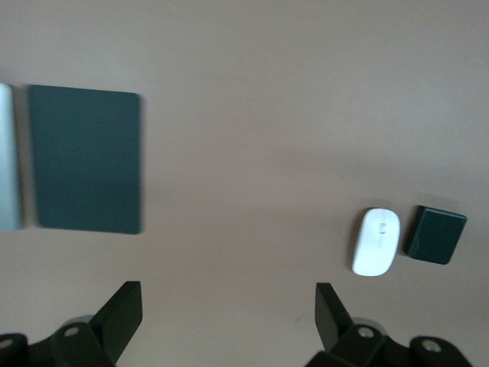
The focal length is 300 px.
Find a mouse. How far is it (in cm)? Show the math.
Location: (377, 242)
Endpoints: (370, 276), (384, 208)
Size in pixels = √((384 - 370)² + (276 - 208)²) = 69 px
Actual size ≈ 11.0 cm
Distance from the camera = focal length · actual size / size in pixels = 300 · 11.0 / 69 = 47.8 cm
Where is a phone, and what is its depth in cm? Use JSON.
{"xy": [436, 235], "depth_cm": 45.7}
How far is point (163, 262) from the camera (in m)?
0.464
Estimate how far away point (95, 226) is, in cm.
44.7
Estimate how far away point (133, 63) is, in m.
0.397
